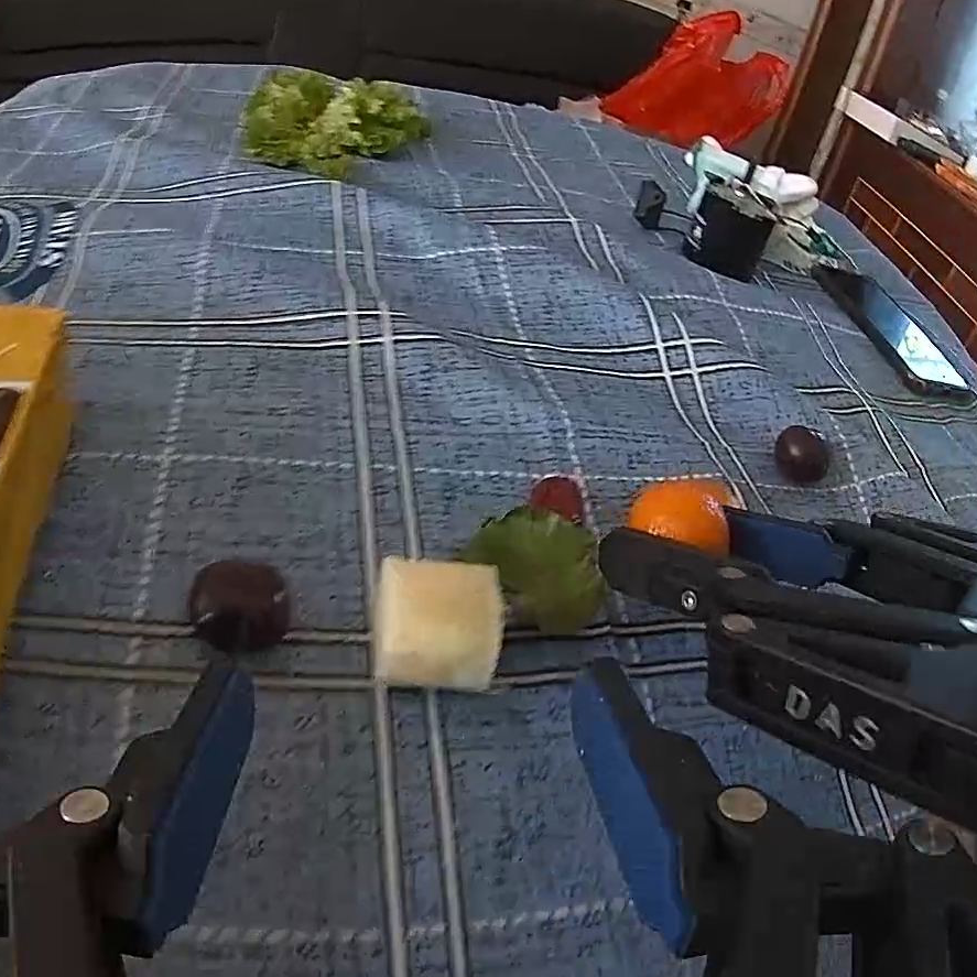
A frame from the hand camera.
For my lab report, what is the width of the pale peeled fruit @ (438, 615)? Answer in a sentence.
The pale peeled fruit @ (438, 615) is approximately 3.3 centimetres in width.

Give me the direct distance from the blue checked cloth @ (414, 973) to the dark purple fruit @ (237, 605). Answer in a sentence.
The distance separating the blue checked cloth @ (414, 973) and the dark purple fruit @ (237, 605) is roughly 10.6 centimetres.

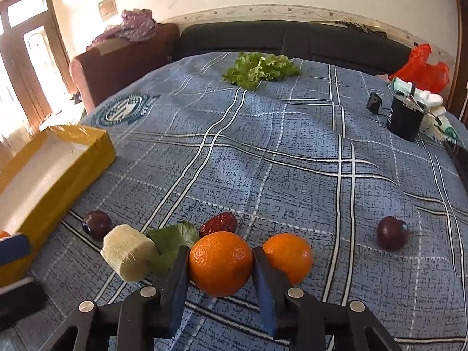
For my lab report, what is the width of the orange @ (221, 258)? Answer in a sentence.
The orange @ (221, 258) is approximately 3.5 centimetres in width.

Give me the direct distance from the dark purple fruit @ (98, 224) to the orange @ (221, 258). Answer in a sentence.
The distance separating the dark purple fruit @ (98, 224) and the orange @ (221, 258) is roughly 12.3 centimetres.

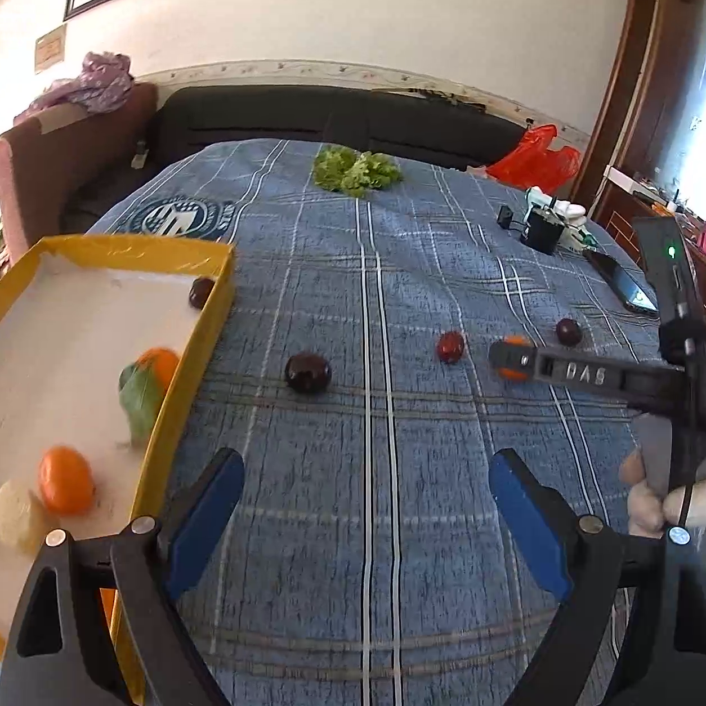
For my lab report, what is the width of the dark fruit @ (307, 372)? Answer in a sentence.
The dark fruit @ (307, 372) is approximately 2.9 centimetres in width.

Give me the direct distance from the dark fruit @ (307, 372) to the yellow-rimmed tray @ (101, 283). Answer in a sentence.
The distance separating the dark fruit @ (307, 372) and the yellow-rimmed tray @ (101, 283) is roughly 22.4 centimetres.

